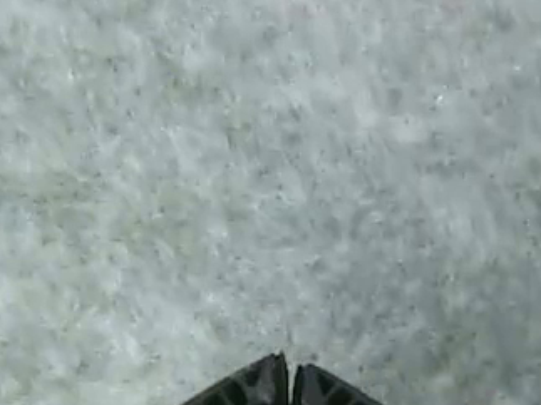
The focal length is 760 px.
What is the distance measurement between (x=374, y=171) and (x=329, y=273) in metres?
0.02

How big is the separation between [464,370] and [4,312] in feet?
0.32

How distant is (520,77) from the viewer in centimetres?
14.9

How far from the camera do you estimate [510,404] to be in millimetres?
141

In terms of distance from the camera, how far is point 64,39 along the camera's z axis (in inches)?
6.81

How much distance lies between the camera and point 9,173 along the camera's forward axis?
0.17m

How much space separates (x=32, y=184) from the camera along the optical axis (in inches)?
6.72

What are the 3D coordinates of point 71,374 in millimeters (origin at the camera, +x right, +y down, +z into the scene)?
(-42, 37, 164)

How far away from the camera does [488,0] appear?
0.15 m

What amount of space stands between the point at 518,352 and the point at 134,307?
7.9 centimetres

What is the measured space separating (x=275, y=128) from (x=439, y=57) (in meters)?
0.04

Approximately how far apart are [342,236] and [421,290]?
0.063ft

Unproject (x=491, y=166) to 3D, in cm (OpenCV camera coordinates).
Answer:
(4.4, -0.7, 14.8)

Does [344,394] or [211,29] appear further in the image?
[211,29]

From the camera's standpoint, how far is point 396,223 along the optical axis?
151mm

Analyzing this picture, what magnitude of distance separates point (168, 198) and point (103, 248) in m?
0.02

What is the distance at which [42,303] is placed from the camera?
0.17m

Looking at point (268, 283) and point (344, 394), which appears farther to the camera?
point (268, 283)

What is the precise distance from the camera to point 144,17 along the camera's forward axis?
0.17 meters

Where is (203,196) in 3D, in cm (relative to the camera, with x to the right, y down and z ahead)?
(-1.4, -0.1, 16.2)
